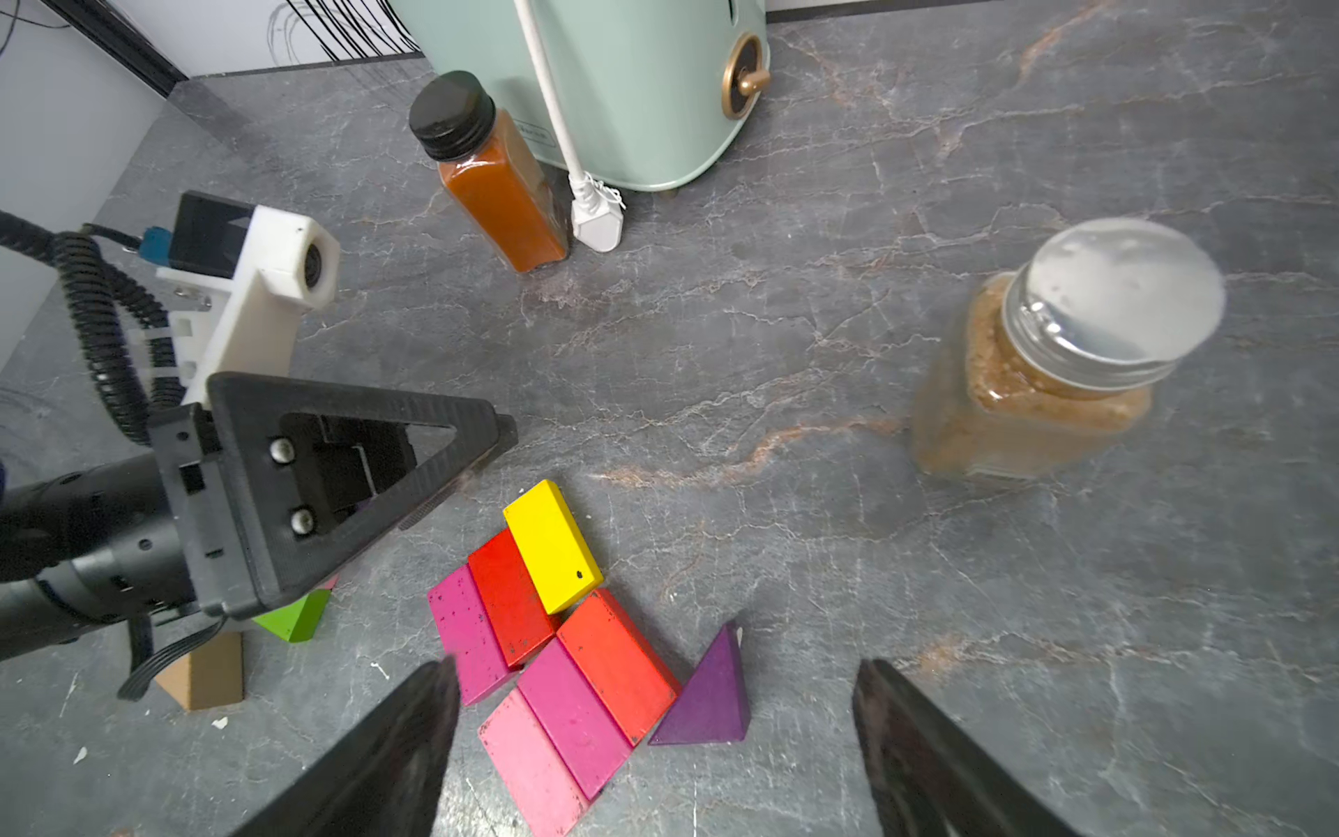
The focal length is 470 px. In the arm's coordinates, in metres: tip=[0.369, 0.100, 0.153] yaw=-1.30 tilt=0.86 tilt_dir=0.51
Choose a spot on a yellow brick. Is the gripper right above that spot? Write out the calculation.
Yellow brick: pixel (565, 573)
Spot straight below the gripper: (732, 644)
Offset right in the image ≈ -0.086 m
Offset up in the image ≈ 0.029 m
Image right, in the arm's axes = (cos(yaw), sin(yaw)) = (cos(-1.30), sin(-1.30)) = (0.267, -0.964)
Image up, in the arm's axes = (-sin(yaw), cos(yaw)) = (0.964, 0.267)
Move = offset right * image right + offset up * image up = -0.086 * (0.267, -0.964) + 0.029 * (0.964, 0.267) = (0.005, 0.091) m
Goal = tip + move = (0.369, 0.100) + (0.005, 0.091) = (0.374, 0.191) m
Length of the move = sqrt(0.005^2 + 0.091^2) = 0.091 m
Lined up (within 0.02 m)? 0.091 >= 0.02, so no
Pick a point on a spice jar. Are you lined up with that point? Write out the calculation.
Spice jar: pixel (1062, 344)
Spot straight below the gripper: (732, 644)
Offset right in the image ≈ 0.102 m
Offset up in the image ≈ 0.075 m
Image right, in the arm's axes = (cos(yaw), sin(yaw)) = (cos(-1.30), sin(-1.30)) = (0.267, -0.964)
Image up, in the arm's axes = (-sin(yaw), cos(yaw)) = (0.964, 0.267)
Move = offset right * image right + offset up * image up = 0.102 * (0.267, -0.964) + 0.075 * (0.964, 0.267) = (0.100, -0.078) m
Goal = tip + move = (0.369, 0.100) + (0.100, -0.078) = (0.469, 0.022) m
Length of the move = sqrt(0.100^2 + (-0.078)^2) = 0.127 m
Lined up (within 0.02 m)? 0.127 >= 0.02, so no
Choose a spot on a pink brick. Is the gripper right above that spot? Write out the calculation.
Pink brick: pixel (523, 754)
Spot straight below the gripper: (732, 644)
Offset right in the image ≈ -0.103 m
Offset up in the image ≈ -0.047 m
Image right, in the arm's axes = (cos(yaw), sin(yaw)) = (cos(-1.30), sin(-1.30)) = (0.267, -0.964)
Image up, in the arm's axes = (-sin(yaw), cos(yaw)) = (0.964, 0.267)
Move = offset right * image right + offset up * image up = -0.103 * (0.267, -0.964) + (-0.047) * (0.964, 0.267) = (-0.073, 0.087) m
Goal = tip + move = (0.369, 0.100) + (-0.073, 0.087) = (0.296, 0.187) m
Length of the move = sqrt((-0.073)^2 + 0.087^2) = 0.114 m
Lined up (within 0.02 m)? 0.114 >= 0.02, so no
